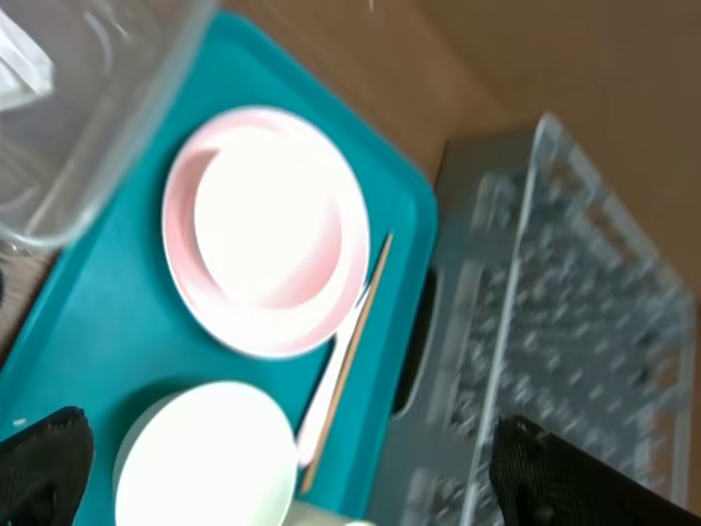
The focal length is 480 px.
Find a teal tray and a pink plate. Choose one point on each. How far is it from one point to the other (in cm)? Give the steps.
Teal tray: pixel (114, 348), depth ~ 29.8 cm
Pink plate: pixel (270, 333), depth ~ 36.0 cm
Difference across the image ~ 9.5 cm
Depth difference = 36.0 - 29.8 = 6.2 cm
Straight-line distance = sqrt(difference across the image**2 + depth difference**2) = sqrt(9.5**2 + 6.2**2) = 11.3 cm
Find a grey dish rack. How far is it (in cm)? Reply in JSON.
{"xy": [557, 335], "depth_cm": 53.6}
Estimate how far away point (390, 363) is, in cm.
43.8
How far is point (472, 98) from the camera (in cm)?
57.5
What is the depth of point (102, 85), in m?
0.30
